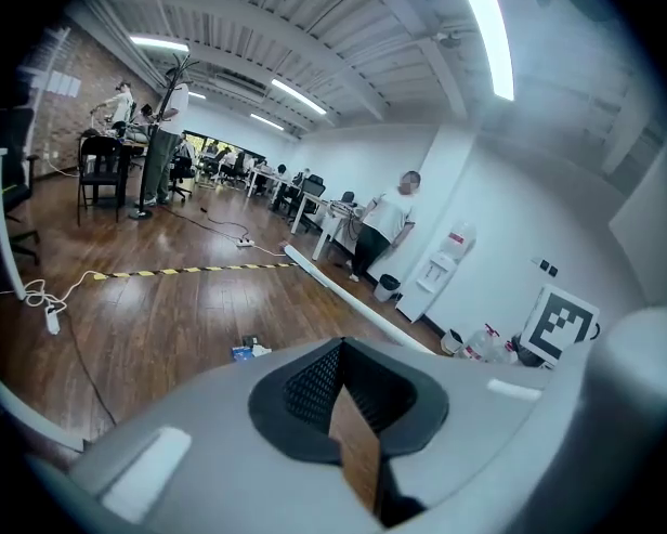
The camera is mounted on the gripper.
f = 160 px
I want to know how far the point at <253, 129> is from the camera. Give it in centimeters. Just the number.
411
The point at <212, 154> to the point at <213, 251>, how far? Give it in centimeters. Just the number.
435
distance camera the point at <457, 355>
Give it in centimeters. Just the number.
139
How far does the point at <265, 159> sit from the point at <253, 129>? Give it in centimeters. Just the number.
113
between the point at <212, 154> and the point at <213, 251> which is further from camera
point at <212, 154>
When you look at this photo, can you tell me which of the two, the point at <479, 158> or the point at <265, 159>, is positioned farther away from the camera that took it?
point at <265, 159>
